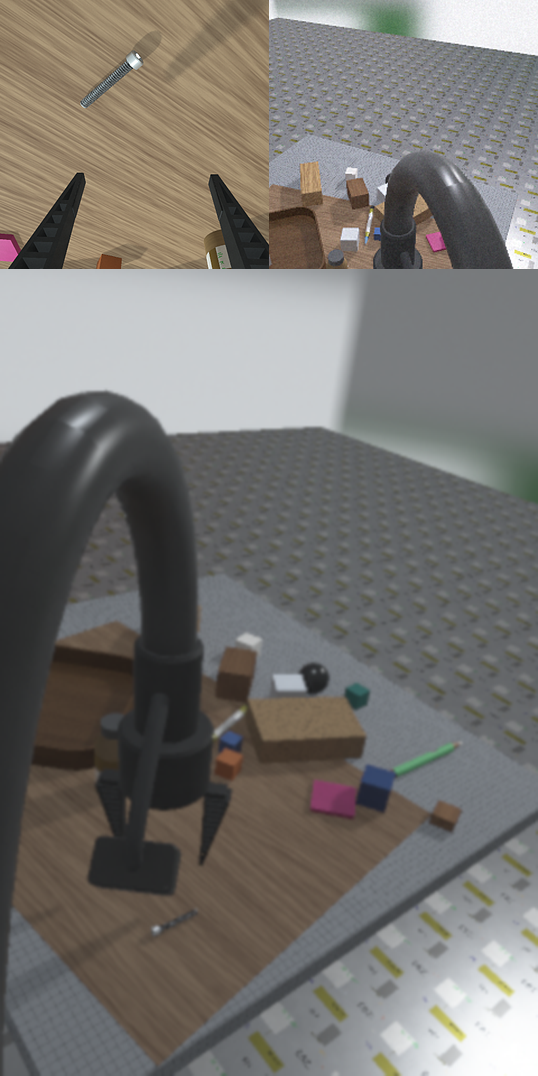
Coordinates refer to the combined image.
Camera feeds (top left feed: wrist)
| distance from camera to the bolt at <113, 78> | 5 in. |
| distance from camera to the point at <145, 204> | 8 in. |
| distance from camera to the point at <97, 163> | 7 in. |
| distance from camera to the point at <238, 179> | 7 in. |
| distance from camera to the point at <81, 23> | 5 in. |
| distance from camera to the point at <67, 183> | 8 in. |
